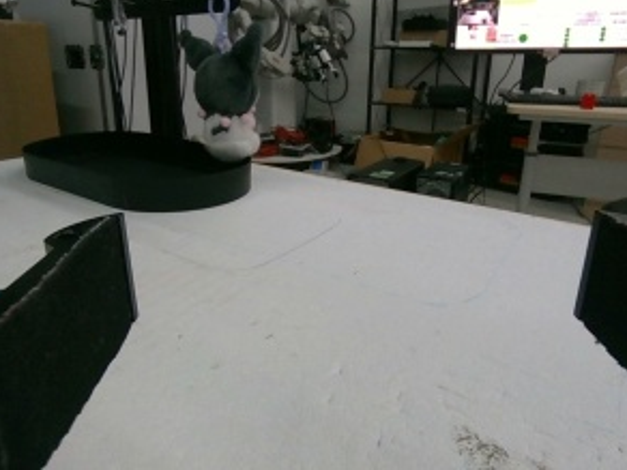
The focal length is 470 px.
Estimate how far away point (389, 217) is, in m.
0.406
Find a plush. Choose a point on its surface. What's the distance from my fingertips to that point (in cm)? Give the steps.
Where the fingertips would meet: at (341, 239), depth ≈ 11.2 cm
Plush: at (224, 69), depth ≈ 45.8 cm
Forward = object depth - fingertip depth = 45.8 - 11.2 = 34.6 cm
Right of the fingertips ≈ -8.8 cm
Down from the fingertips ≈ -14.6 cm
Total distance = sqrt(forward^2 + right^2 + down^2) = sqrt(34.6^2 + (-8.8)^2 + (-14.6)^2) = 38.6 cm
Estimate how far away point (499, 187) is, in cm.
275.9
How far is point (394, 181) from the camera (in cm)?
167.8
